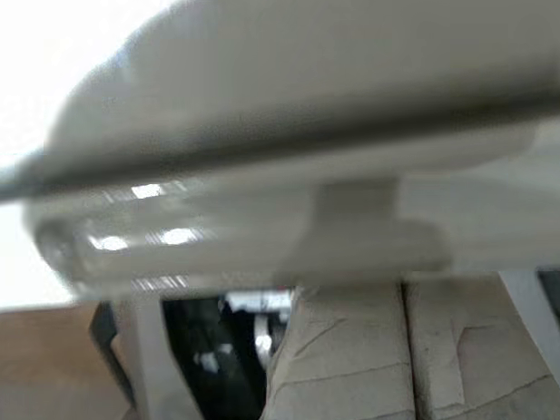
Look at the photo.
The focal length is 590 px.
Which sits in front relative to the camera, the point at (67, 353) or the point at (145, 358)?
the point at (145, 358)
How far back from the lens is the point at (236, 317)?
about 65.6 cm
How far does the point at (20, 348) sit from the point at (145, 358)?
about 62.8 cm
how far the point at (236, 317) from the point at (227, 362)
about 6.5 cm
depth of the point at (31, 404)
about 120.0 cm
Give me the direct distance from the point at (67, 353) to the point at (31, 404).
about 15.7 cm
